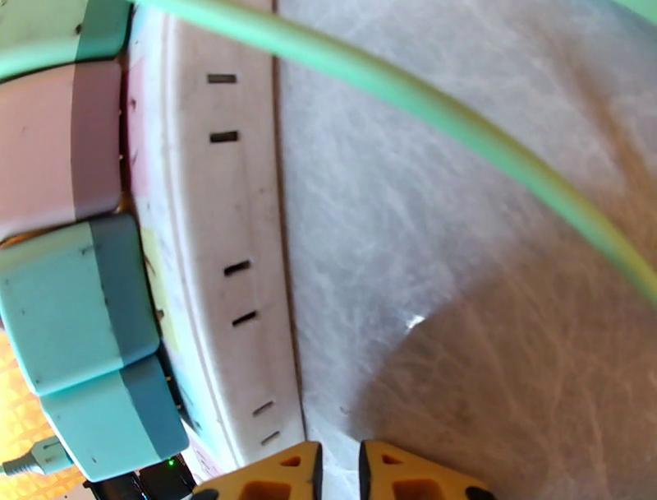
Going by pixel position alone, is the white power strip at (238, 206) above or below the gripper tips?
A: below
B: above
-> B
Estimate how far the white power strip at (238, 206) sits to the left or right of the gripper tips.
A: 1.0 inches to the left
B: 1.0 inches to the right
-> A
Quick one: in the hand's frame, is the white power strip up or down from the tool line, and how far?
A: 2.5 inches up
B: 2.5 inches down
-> A
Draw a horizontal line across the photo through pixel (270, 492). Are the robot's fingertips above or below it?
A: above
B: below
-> A
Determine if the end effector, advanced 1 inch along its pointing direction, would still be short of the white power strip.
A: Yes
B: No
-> B
